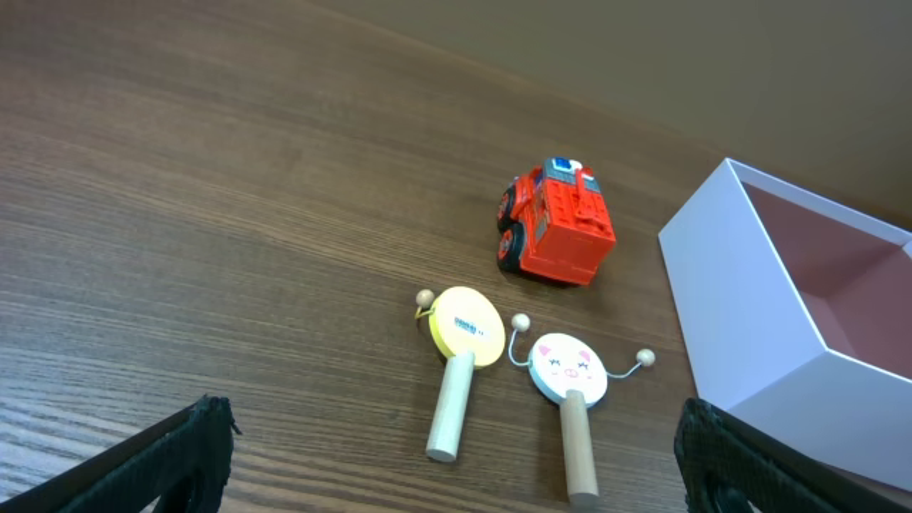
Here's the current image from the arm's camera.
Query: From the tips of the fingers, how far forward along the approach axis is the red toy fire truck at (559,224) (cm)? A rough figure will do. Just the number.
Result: 19
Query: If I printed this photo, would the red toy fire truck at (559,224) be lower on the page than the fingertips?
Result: no
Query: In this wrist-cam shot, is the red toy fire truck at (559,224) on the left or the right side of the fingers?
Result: right
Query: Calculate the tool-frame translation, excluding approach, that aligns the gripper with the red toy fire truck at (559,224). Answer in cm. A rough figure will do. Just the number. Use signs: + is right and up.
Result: 6, -3
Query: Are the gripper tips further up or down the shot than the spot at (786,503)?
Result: up
